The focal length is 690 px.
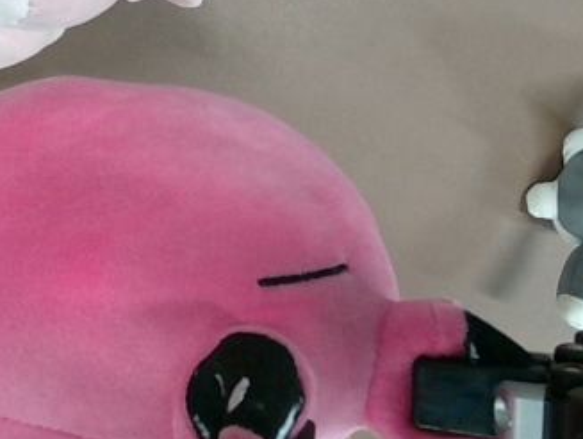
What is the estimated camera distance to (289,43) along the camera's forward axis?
0.546m

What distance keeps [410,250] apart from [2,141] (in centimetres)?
53.8

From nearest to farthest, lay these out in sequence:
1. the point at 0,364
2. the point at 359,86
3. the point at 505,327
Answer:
1. the point at 0,364
2. the point at 359,86
3. the point at 505,327

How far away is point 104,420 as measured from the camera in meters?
0.179

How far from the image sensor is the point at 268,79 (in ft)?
1.802

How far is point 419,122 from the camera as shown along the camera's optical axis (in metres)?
0.638

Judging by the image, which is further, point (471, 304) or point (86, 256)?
point (471, 304)

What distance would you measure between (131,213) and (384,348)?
86mm

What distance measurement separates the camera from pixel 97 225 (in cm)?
18.9

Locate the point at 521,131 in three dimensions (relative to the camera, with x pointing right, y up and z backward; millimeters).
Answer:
(237, 91, -706)

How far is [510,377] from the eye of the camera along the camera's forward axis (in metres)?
0.205

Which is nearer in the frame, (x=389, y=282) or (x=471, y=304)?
(x=389, y=282)

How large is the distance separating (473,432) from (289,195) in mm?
92

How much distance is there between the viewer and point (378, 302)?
211 mm

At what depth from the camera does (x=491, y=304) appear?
0.786 metres

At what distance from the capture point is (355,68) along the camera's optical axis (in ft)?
1.915

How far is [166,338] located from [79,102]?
7.5 cm

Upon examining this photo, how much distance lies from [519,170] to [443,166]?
0.355 ft

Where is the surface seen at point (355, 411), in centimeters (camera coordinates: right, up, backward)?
(2.0, -5.8, -20.9)

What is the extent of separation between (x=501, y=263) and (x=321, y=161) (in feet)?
1.975

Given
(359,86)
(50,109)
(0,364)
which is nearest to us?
(0,364)

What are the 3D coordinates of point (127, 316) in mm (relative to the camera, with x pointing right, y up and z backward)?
(-43, -26, -183)

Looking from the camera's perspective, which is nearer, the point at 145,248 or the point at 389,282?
the point at 145,248
